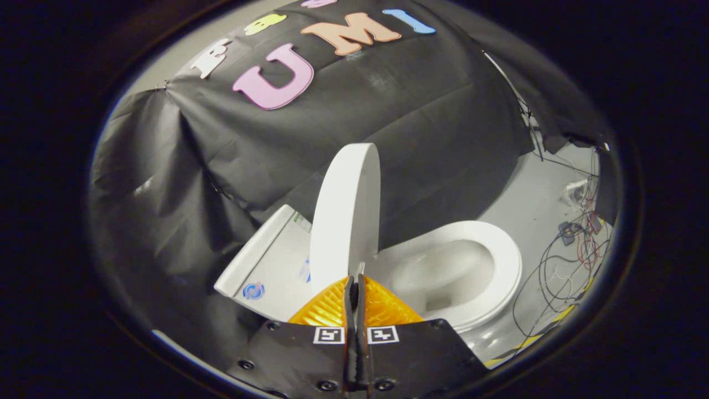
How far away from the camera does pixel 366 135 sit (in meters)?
0.595

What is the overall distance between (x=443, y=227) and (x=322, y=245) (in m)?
0.356

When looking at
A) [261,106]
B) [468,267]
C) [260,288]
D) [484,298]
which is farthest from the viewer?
[261,106]

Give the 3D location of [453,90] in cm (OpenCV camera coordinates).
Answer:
(37.2, -53.0, 49.9)

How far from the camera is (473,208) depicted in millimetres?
741

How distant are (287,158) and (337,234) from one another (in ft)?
1.953

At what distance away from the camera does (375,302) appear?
0.097 metres

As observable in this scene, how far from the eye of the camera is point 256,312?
0.254m

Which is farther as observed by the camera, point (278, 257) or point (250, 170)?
point (250, 170)

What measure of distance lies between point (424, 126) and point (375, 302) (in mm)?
668

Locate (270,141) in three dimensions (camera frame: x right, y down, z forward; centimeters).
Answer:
(-34.0, -28.4, 59.0)

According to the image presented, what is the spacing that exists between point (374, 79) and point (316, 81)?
0.212m

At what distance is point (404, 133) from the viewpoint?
1.941ft

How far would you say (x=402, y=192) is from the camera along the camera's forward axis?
69.1 cm

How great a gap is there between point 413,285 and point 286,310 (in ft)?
1.002

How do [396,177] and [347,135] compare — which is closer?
[347,135]

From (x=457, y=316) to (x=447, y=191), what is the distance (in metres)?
0.587

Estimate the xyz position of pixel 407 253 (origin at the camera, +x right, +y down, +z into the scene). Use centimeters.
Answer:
(12.1, 13.5, 43.4)

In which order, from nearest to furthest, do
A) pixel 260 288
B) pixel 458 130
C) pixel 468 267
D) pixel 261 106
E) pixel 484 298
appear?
pixel 484 298
pixel 260 288
pixel 468 267
pixel 261 106
pixel 458 130

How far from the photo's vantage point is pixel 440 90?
0.504m

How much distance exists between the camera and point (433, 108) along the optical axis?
0.544 metres

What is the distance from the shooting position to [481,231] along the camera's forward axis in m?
0.324

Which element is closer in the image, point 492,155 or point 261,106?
point 261,106
